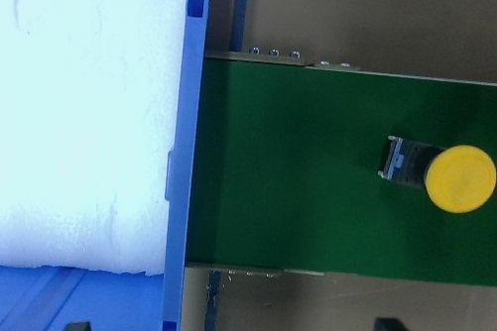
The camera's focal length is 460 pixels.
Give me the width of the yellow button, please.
4.1 centimetres

